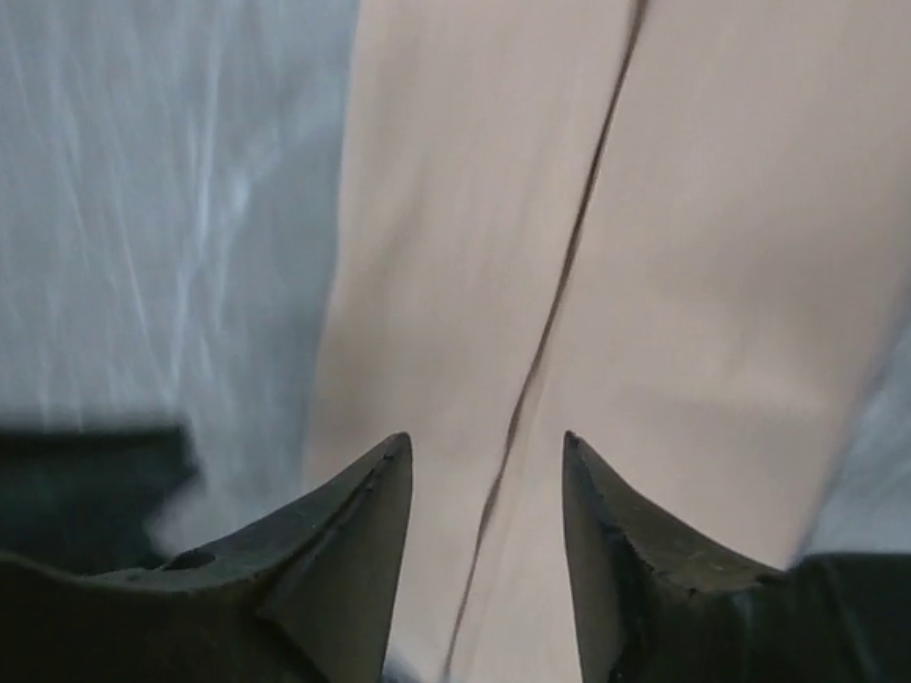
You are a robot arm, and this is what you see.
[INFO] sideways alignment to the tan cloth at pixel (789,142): 3.7in to the right
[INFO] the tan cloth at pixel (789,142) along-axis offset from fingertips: 4.0in
